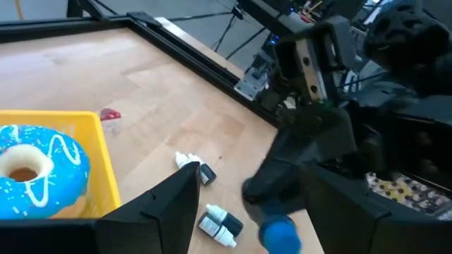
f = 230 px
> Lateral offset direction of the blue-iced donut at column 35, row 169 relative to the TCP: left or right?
The blue-iced donut at column 35, row 169 lies to the gripper's left.
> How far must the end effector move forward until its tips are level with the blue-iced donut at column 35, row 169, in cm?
The remaining forward travel before the fingers are even with the blue-iced donut at column 35, row 169 is 4.7 cm.
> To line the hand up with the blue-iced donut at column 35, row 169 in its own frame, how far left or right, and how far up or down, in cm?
To line the gripper up with the blue-iced donut at column 35, row 169 in its own frame, it should move 14.9 cm left and 2.8 cm down.
